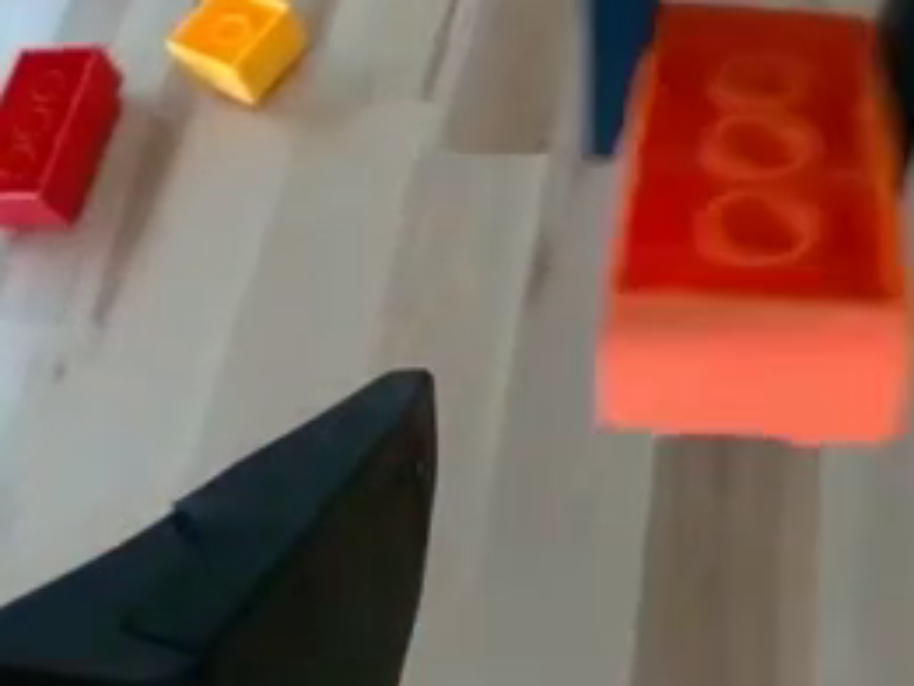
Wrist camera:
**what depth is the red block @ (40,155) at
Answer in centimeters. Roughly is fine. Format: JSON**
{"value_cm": 38}

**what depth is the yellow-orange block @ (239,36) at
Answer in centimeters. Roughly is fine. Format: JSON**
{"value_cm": 39}

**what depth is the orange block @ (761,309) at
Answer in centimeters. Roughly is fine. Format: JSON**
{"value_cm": 10}

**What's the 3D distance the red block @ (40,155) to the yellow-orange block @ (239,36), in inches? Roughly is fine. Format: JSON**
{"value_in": 3}

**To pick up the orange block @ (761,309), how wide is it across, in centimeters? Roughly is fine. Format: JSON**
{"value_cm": 3}

